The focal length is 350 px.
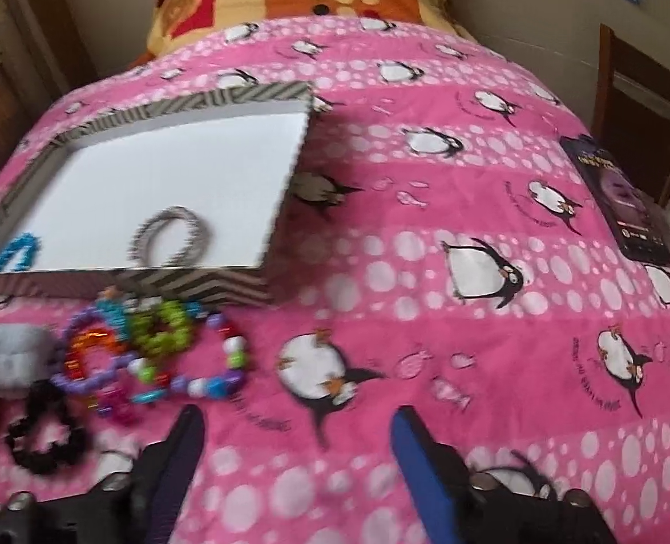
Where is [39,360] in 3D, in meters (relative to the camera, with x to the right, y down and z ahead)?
(-0.177, 0.047, 0.152)

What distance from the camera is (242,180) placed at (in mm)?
257

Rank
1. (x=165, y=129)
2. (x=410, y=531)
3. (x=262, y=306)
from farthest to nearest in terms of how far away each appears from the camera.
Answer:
(x=165, y=129) → (x=262, y=306) → (x=410, y=531)

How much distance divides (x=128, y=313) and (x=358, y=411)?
0.131 meters

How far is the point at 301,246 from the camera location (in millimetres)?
216

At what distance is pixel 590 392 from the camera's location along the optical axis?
152 mm

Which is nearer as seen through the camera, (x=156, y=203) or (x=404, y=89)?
(x=156, y=203)

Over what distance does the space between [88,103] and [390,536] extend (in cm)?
64.0

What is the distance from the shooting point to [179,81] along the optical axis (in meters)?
0.385

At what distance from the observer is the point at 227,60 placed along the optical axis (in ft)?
1.291

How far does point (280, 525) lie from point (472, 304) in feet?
0.497

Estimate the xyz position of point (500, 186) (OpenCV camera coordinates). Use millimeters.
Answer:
(131, -70, 252)

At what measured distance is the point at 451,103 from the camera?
0.321 metres

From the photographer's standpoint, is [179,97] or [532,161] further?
[179,97]

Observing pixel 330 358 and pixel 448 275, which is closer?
pixel 330 358

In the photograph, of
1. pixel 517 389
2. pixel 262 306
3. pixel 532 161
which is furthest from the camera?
pixel 532 161

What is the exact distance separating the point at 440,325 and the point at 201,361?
0.422ft

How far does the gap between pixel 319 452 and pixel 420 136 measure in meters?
0.265

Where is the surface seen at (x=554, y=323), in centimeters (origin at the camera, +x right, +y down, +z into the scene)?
(13.2, 2.5, 17.9)

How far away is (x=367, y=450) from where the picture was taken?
142mm

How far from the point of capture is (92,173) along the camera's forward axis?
29.5 centimetres

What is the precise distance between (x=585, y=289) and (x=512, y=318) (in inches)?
2.82

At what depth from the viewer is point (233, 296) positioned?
0.180 m
